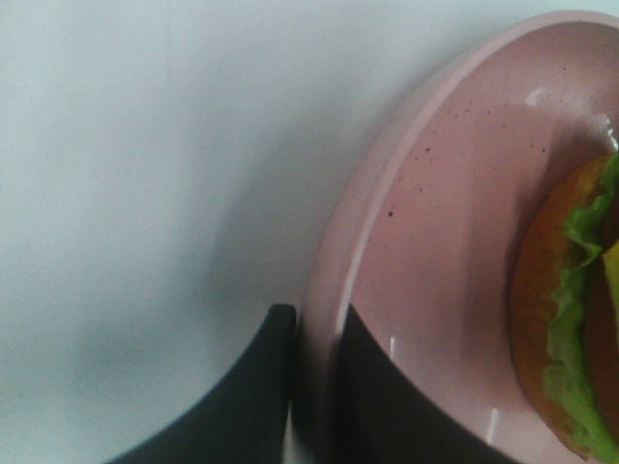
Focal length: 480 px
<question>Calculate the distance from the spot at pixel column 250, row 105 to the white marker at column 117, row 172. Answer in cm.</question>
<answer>No white marker in this image</answer>
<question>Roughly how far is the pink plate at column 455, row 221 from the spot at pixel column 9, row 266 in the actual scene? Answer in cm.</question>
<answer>12.1cm</answer>
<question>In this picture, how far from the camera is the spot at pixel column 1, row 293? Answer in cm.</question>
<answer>11.1cm</answer>
